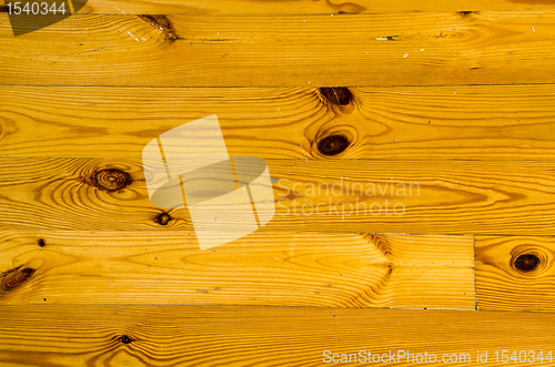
Range to the dark knot in wood seen at (111, 180) in metres? Round it. Tell me briefly.
Answer:
Somewhere near 0.47 m.
How far from the camera would you say the point at (254, 128) is in metres? Round it. Tell me briefly.
Answer:
About 0.47 m from the camera.
How far is the point at (322, 111) from me, looking through this camera in metres? Round it. Tell me briefly.
Answer:
Roughly 0.47 m.
Distance, the dark knot in wood seen at (111, 180) to the point at (322, 111) in metres? Round it. Answer in a sentence.
Answer:
I get 0.28 m.
How far is the point at (254, 128) away from the point at (8, 254) in metres? Round it. Tell me briefly.
Answer:
0.35 m
What distance is the point at (8, 254) from the camera at in metres? Round it. Answer in a sentence.
Answer:
It's roughly 0.48 m from the lens.
What's the z-distance of the point at (27, 291) from the camera in metres? Round it. Tell me briefly.
Answer:
Maybe 0.48 m.
